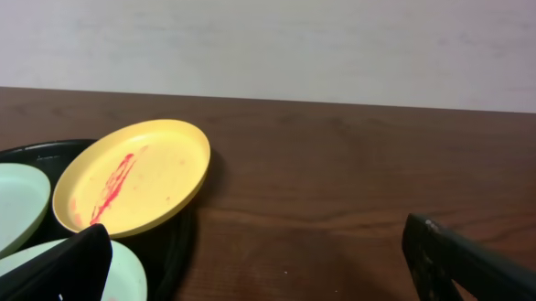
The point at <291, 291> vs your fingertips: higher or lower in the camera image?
lower
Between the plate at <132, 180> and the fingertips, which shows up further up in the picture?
the plate at <132, 180>
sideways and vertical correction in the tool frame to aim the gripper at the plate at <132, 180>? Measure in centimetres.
left: 13.8 cm, then down: 12.3 cm
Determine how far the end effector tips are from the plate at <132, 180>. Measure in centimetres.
28.9 cm
